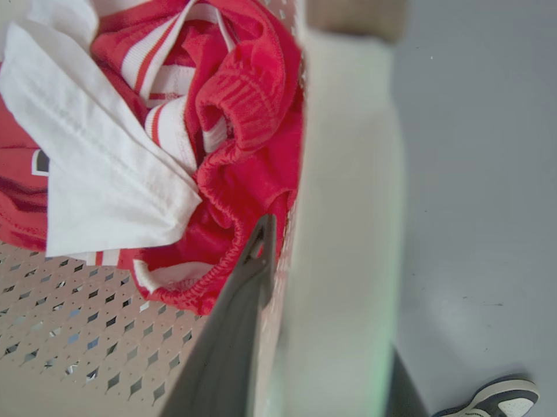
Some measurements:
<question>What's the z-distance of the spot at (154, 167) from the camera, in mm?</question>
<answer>146 mm</answer>
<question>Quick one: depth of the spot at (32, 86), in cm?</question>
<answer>13.2 cm</answer>
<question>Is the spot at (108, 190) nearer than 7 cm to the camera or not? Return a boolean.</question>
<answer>false</answer>
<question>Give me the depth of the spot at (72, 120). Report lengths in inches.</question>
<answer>5.5 in</answer>
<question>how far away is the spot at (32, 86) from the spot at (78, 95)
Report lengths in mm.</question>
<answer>19 mm</answer>
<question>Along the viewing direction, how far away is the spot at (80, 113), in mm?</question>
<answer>139 mm</answer>
